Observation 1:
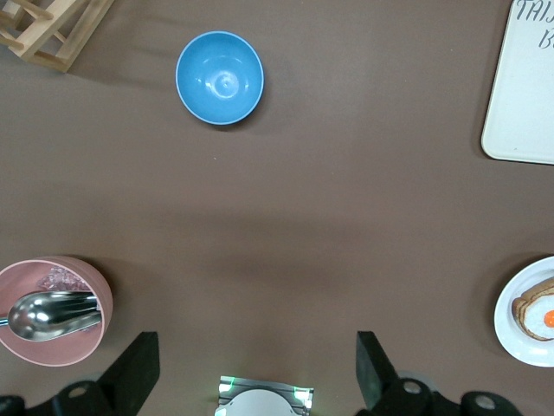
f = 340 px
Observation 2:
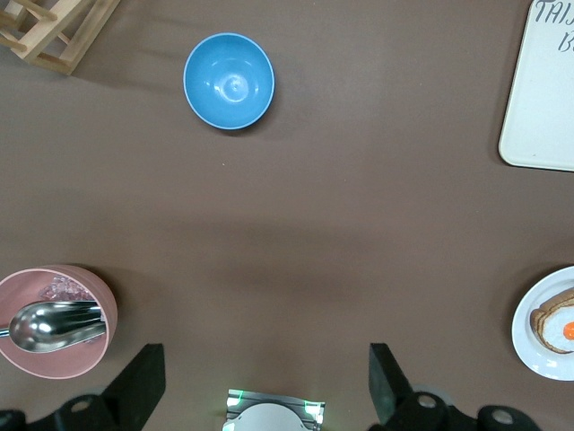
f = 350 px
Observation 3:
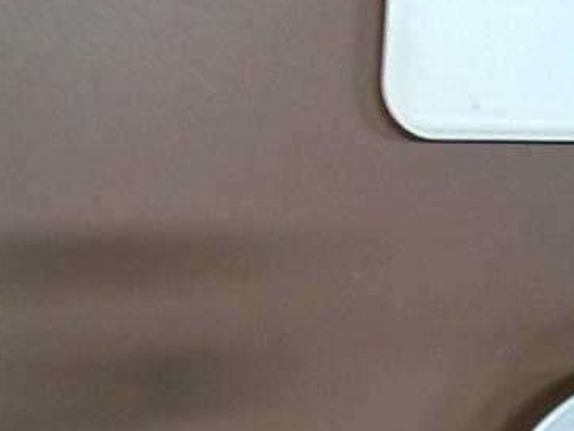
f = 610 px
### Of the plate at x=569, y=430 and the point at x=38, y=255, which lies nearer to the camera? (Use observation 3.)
The point at x=38, y=255

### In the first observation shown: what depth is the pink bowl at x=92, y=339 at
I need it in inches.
23.9 in

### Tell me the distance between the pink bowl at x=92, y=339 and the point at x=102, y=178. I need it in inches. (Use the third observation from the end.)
11.6 in

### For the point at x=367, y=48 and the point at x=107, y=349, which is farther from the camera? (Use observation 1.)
The point at x=107, y=349

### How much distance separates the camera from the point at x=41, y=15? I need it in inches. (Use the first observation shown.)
18.5 in

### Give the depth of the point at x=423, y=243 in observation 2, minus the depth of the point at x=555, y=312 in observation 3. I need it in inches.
7.1 in

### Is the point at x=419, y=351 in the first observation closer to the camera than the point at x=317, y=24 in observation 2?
No

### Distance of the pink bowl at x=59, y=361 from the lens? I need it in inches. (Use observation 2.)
24.0 in

